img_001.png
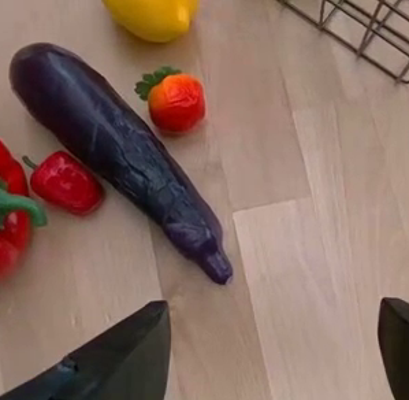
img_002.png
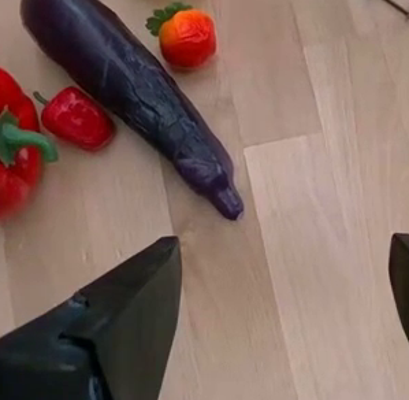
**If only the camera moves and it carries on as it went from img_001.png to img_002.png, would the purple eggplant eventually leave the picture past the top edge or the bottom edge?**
the top edge

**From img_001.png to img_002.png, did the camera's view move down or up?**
down

